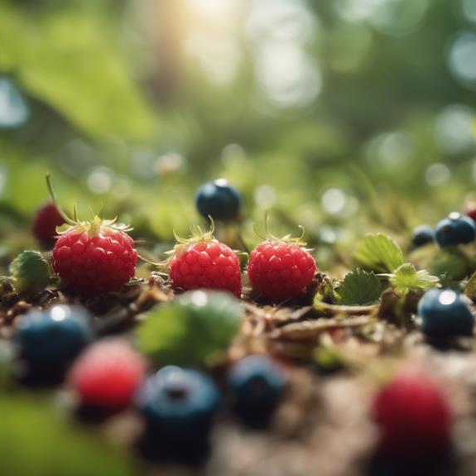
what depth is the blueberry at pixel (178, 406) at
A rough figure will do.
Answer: 13cm
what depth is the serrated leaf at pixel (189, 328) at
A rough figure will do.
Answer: 14cm
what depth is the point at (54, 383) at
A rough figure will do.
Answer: 14cm
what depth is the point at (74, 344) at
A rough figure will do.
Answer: 14cm
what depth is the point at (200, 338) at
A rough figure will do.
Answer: 14cm
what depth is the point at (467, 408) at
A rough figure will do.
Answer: 13cm
